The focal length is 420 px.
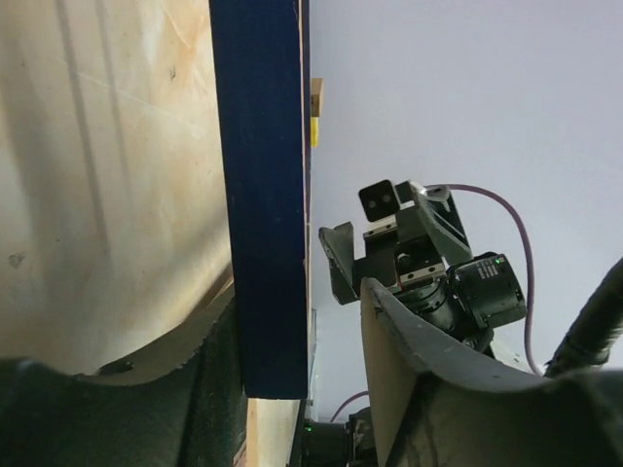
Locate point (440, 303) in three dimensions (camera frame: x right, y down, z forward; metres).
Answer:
(0.126, 0.068, 0.413)

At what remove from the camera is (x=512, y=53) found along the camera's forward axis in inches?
27.81

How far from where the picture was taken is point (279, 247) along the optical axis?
0.107 meters

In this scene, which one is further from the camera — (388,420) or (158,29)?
(158,29)

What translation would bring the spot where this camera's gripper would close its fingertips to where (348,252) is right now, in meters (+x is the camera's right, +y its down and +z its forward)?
(0.036, -0.001, 0.254)

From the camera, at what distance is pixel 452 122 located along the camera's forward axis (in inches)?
29.49

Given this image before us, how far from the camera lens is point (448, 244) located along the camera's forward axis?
0.343 m

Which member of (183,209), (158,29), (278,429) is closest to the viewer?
(158,29)

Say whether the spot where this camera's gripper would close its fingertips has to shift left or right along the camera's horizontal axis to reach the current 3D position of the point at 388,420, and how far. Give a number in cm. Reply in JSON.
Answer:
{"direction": "right", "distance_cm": 1.9}

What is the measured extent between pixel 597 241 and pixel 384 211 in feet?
1.810

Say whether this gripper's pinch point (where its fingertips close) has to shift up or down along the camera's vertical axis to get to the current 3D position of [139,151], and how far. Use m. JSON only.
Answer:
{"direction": "up", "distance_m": 0.047}

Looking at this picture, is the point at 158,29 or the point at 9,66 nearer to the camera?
the point at 9,66

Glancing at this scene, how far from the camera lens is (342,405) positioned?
94.9cm

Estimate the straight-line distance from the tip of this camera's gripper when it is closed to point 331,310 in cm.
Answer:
76.4

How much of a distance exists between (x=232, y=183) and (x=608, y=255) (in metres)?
0.899

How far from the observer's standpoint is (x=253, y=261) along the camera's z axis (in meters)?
0.108

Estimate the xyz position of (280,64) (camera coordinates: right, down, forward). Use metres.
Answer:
(-0.007, -0.037, 0.092)

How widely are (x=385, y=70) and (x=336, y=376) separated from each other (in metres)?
0.645

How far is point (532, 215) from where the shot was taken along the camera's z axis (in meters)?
0.786

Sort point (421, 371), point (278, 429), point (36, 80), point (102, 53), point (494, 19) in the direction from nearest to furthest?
point (421, 371) → point (36, 80) → point (102, 53) → point (278, 429) → point (494, 19)

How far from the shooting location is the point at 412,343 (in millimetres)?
87

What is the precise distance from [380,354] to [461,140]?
728 mm

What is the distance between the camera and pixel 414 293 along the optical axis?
0.384 metres

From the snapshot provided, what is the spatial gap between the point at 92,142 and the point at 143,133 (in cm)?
2.9

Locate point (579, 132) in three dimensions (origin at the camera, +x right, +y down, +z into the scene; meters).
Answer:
(0.469, -0.176, 0.734)

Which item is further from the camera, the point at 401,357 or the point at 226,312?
the point at 226,312

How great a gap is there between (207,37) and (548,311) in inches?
33.83
